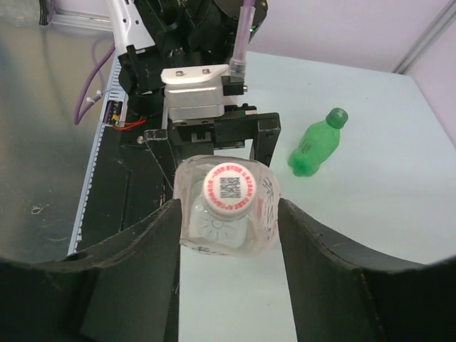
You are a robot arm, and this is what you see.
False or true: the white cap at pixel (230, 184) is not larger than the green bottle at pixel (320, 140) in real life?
true
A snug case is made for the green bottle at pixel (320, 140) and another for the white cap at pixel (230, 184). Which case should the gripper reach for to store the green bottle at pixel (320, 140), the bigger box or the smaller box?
the bigger box
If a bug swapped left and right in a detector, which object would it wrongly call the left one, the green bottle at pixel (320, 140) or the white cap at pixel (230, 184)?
the green bottle
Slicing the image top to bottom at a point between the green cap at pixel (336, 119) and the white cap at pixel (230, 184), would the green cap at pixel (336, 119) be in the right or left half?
right
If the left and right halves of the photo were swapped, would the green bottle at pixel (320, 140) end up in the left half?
yes
